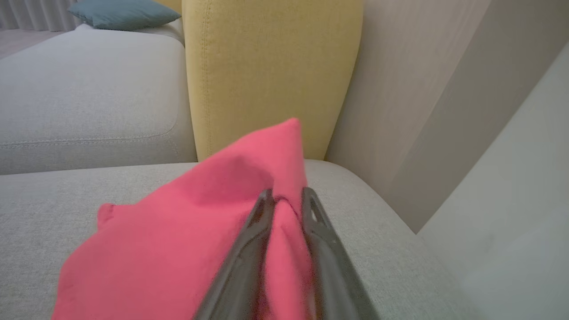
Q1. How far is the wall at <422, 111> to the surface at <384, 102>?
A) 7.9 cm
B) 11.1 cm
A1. A)

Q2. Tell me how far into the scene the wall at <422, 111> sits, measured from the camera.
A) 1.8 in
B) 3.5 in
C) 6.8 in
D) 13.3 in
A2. D)

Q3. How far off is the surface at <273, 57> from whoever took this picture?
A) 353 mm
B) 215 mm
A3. A)

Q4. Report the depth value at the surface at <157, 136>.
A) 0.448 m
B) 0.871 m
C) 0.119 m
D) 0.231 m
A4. A)

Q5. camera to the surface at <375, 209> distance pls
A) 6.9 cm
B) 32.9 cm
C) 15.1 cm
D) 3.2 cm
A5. B)

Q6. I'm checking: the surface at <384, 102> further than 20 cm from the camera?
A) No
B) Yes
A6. B)

